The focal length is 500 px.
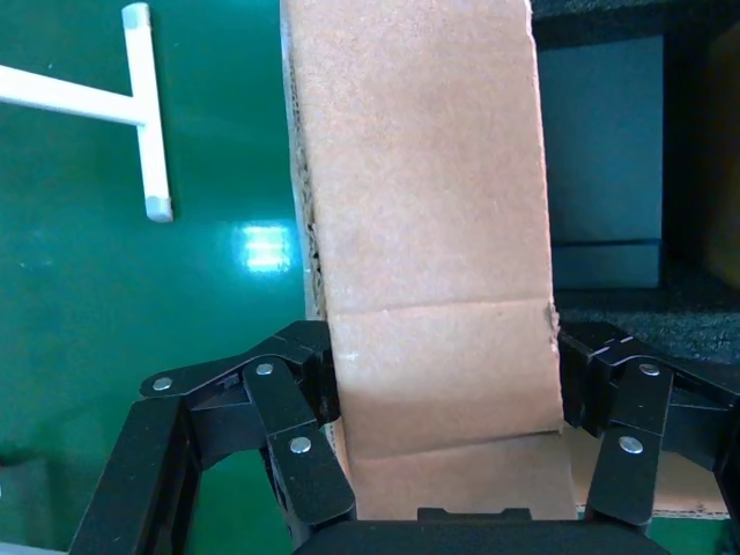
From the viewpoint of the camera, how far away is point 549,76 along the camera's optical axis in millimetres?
410

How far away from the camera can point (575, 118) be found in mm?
411

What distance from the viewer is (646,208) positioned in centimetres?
41.1

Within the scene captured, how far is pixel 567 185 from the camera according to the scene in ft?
1.399

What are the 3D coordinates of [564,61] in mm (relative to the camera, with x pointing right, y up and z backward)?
(160, 178, -404)

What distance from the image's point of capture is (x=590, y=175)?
418 millimetres

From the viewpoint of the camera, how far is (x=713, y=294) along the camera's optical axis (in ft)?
1.280

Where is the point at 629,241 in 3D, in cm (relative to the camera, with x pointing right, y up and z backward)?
(22.5, 3.2, -42.0)

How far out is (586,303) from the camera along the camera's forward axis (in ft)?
1.336

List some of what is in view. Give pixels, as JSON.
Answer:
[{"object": "small box", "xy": [430, 231]}]

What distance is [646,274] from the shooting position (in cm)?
41.6
